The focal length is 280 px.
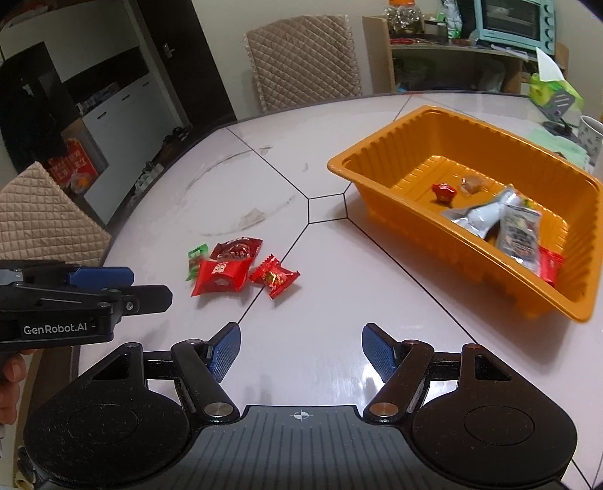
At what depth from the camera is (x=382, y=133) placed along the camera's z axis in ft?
0.947

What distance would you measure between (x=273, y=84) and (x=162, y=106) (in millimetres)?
2146

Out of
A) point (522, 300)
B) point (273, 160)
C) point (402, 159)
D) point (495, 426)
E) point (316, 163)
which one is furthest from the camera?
point (273, 160)

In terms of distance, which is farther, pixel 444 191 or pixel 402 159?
pixel 402 159

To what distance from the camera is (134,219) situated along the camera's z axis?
43.7cm

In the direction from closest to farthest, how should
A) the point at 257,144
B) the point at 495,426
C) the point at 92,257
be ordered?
the point at 495,426
the point at 257,144
the point at 92,257

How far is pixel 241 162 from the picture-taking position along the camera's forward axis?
453mm

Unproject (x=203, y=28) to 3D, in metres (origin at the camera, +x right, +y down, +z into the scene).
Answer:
(-0.466, -1.108, 0.944)

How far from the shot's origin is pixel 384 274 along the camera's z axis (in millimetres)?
254

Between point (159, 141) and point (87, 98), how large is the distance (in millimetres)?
948

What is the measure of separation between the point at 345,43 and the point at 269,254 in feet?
3.362

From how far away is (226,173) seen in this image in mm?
441

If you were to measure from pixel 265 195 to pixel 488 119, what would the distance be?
445 mm

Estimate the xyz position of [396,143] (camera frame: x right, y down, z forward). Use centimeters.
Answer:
(11.2, -13.9, 30.0)

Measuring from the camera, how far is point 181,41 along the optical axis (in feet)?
6.612

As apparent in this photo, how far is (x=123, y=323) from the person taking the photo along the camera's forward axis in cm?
29.2

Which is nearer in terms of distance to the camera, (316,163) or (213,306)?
(213,306)

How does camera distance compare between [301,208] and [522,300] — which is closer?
[522,300]

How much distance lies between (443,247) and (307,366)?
0.518 feet

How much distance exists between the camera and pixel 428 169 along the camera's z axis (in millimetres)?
329

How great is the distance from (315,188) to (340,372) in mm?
236

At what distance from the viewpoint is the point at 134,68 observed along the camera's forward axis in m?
1.960

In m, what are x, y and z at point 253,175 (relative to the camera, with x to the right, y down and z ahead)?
(-0.074, -0.130, 0.414)
